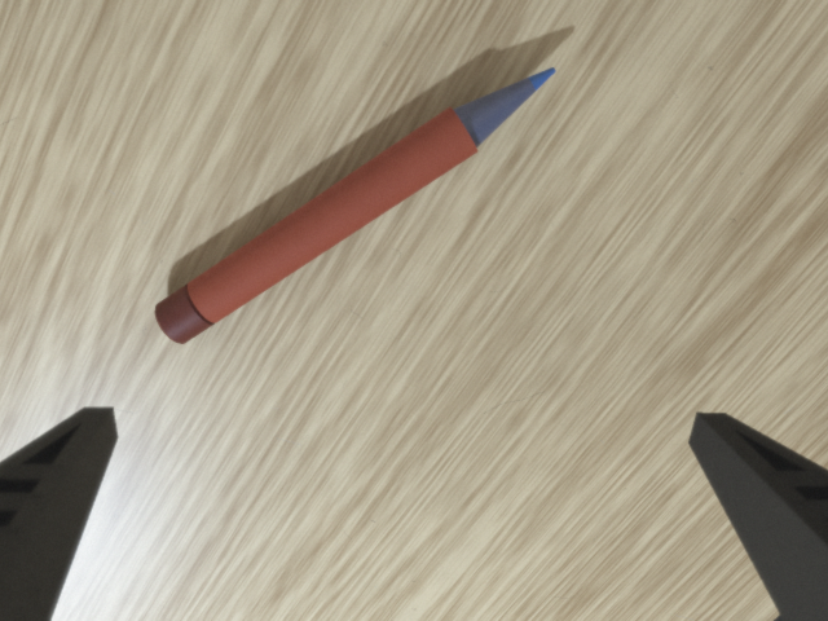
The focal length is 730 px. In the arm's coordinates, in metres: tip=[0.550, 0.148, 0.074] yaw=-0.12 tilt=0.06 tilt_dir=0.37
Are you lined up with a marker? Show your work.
Marker: pixel (340, 211)
Going straight down, the gripper lands at: (360, 225)
Offset right in the image ≈ -0.006 m
Offset up in the image ≈ 0.008 m
Image right, in the arm's axes = (cos(yaw), sin(yaw)) = (cos(-0.12), sin(-0.12)) = (0.993, -0.120)
Image up, in the arm's axes = (-sin(yaw), cos(yaw)) = (0.120, 0.993)
Move = offset right · image right + offset up · image up = -0.006 · (0.993, -0.120) + 0.008 · (0.120, 0.993) = (-0.005, 0.009) m
Target = tip + move = (0.550, 0.148) + (-0.005, 0.009) = (0.545, 0.157) m
Distance to move = √((-0.005)² + 0.009²) = 0.010 m
Lined up (within 0.02 m)? 0.010 < 0.02, so yes
